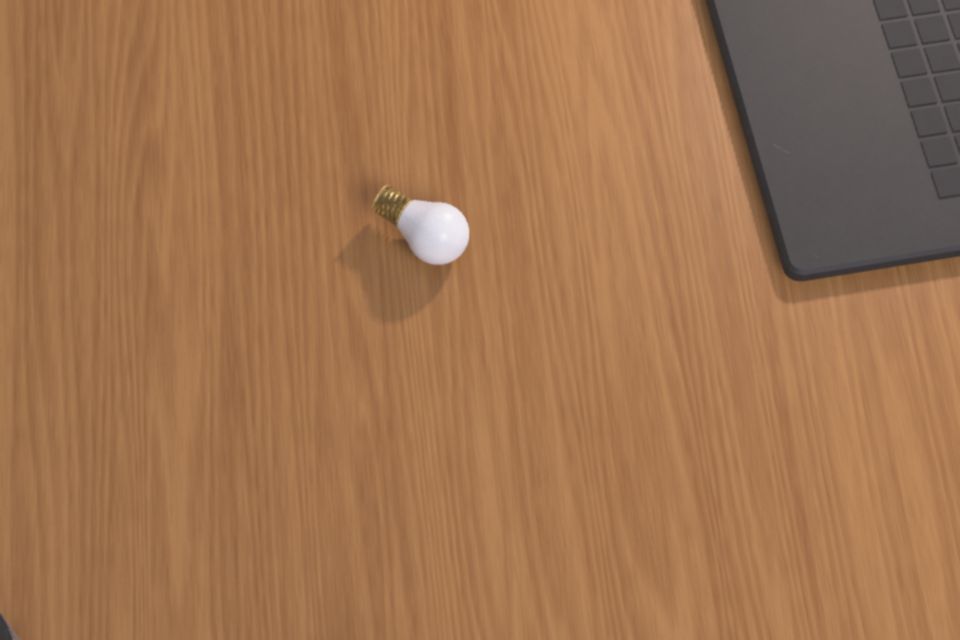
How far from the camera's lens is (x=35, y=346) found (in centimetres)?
94.1

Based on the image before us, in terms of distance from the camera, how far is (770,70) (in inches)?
39.78

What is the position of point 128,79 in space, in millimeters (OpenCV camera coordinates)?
(-192, -131, 1010)

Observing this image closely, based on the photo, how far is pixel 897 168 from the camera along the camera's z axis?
3.236ft

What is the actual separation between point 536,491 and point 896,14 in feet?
1.129

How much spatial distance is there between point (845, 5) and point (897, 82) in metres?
0.055

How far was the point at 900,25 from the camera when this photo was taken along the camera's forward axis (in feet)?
3.360

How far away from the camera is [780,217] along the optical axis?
972 mm

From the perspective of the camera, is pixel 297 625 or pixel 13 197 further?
pixel 13 197

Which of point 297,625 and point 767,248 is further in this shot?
point 767,248

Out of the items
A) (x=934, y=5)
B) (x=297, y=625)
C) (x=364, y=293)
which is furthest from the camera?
(x=934, y=5)

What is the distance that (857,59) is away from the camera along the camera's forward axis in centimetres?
101.5

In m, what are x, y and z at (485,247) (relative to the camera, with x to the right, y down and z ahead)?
(0.003, -0.038, 0.973)

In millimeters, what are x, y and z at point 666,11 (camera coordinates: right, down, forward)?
(105, -173, 1039)

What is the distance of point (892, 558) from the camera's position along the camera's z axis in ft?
2.974

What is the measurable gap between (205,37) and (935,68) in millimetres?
401

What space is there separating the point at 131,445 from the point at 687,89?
14.07 inches

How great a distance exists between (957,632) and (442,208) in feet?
1.079

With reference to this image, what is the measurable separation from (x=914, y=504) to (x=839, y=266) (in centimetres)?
13.0

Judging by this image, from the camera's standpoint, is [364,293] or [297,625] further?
[364,293]

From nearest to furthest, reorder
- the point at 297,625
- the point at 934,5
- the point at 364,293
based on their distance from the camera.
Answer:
the point at 297,625 < the point at 364,293 < the point at 934,5

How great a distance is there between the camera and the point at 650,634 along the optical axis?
0.887 metres

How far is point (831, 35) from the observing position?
40.21 inches
